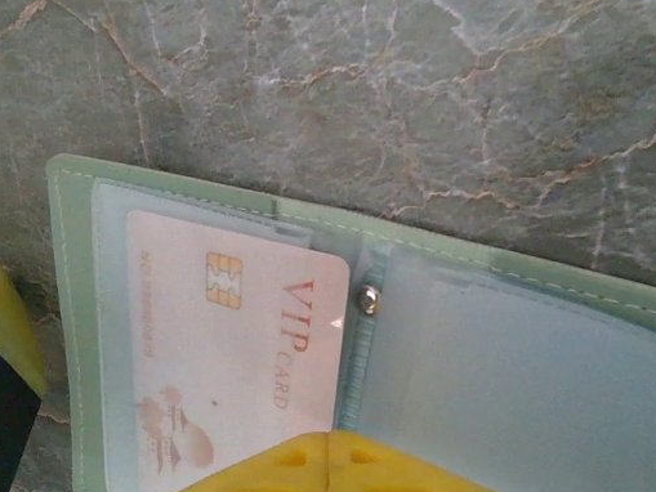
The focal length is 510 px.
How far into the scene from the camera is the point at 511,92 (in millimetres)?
83

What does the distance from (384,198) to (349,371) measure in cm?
3.8

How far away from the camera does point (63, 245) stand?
0.447 feet

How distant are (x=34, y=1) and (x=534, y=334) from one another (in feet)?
0.45

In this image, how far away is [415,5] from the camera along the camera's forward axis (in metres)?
0.09

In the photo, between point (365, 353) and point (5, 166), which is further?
point (5, 166)

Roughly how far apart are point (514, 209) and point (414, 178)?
19 millimetres

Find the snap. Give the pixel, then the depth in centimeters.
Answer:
[364,298], 10.2 centimeters

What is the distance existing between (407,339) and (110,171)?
0.08 metres

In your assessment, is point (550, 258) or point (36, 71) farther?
point (36, 71)

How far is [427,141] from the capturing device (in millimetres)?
91

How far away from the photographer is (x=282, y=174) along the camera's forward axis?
0.345 feet

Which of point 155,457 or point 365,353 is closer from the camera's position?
point 365,353

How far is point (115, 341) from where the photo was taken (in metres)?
0.14

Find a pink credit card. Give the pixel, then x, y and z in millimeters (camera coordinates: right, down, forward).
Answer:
[233, 347], at (-22, 24, 117)

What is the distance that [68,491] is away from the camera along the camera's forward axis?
0.549 feet

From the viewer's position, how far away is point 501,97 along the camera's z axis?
0.276ft

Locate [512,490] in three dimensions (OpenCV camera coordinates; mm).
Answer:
(36, 48, 96)

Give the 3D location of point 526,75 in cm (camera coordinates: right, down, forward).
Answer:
(3.2, -2.7, 8.2)
